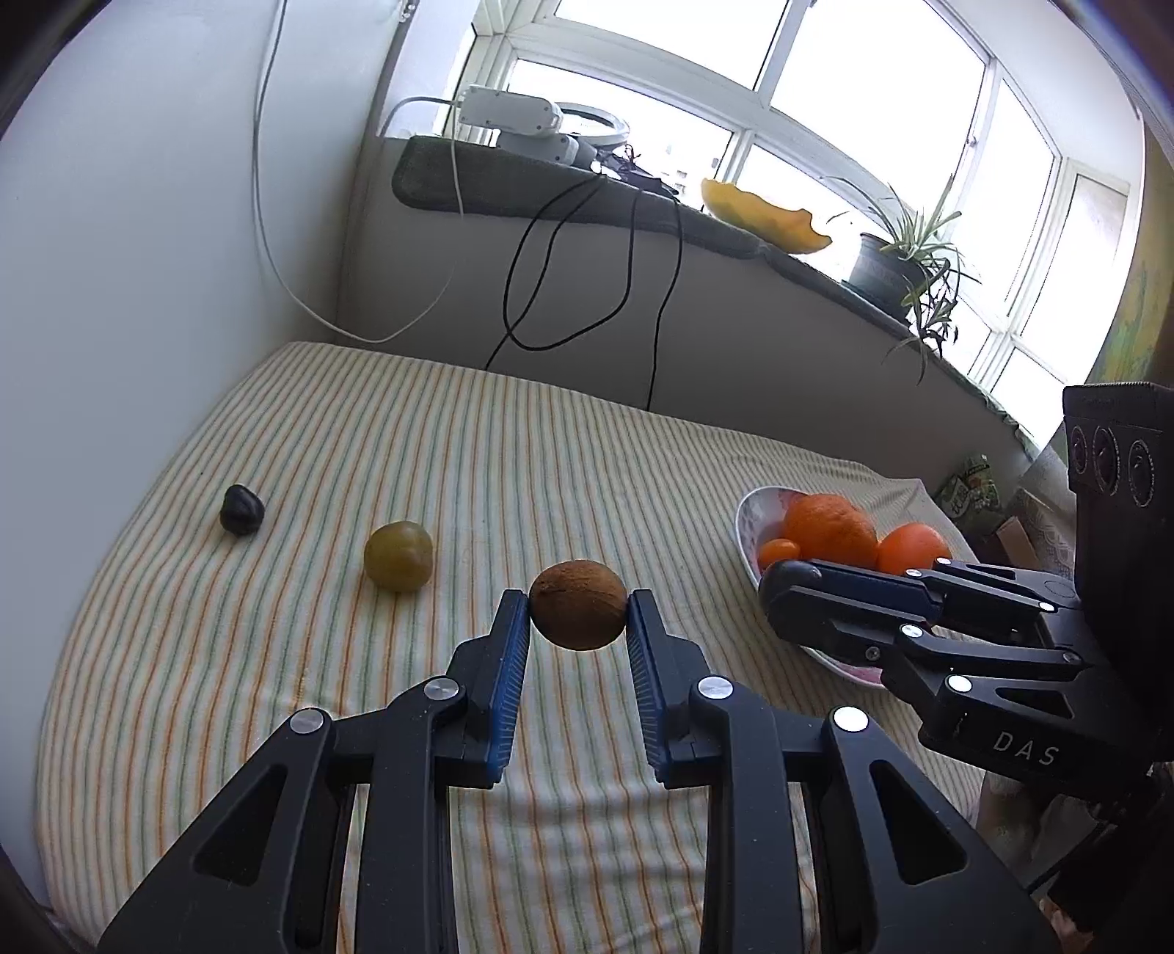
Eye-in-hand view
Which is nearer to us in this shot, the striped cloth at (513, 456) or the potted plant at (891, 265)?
the striped cloth
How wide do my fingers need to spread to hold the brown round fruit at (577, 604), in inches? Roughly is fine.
1 inch
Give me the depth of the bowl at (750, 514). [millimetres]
284 millimetres
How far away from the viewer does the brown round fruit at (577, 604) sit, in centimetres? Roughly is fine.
11 centimetres
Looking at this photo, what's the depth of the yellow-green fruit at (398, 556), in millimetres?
186 millimetres
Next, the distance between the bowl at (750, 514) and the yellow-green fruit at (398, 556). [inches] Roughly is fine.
9 inches
